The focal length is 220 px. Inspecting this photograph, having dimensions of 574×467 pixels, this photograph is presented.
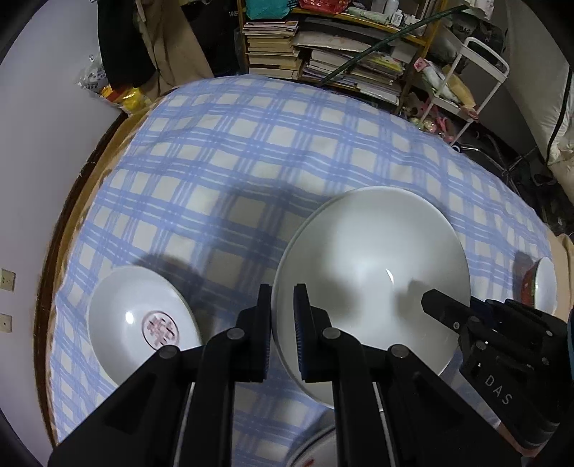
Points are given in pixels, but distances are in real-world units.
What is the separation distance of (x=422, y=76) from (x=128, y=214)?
88.3 centimetres

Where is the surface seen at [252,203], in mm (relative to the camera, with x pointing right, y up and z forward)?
(-32, 30, 216)

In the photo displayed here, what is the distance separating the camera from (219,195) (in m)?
0.217

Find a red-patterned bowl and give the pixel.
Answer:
(541, 283)

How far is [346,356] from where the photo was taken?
0.065m

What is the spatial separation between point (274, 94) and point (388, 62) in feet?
2.290

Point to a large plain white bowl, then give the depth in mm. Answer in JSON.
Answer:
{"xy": [373, 272], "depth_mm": 162}

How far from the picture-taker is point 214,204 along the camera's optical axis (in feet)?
0.701

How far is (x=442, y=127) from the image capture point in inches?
31.84

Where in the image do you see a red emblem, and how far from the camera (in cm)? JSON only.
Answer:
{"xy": [161, 330], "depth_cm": 17.0}

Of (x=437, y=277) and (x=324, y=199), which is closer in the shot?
(x=437, y=277)

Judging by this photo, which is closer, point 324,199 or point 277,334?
point 277,334

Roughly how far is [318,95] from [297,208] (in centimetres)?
19.4

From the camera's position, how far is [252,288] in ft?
0.622

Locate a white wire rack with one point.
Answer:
[483,62]

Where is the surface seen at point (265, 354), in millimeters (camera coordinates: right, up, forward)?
(-7, -44, 73)

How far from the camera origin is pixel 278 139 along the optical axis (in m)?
0.244

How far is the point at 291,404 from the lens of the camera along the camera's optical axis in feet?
0.529

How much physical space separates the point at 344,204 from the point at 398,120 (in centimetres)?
25.3

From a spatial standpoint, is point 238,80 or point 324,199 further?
point 238,80

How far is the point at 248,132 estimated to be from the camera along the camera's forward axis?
0.813 feet

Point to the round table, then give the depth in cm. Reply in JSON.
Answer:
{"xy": [250, 151], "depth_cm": 23.8}
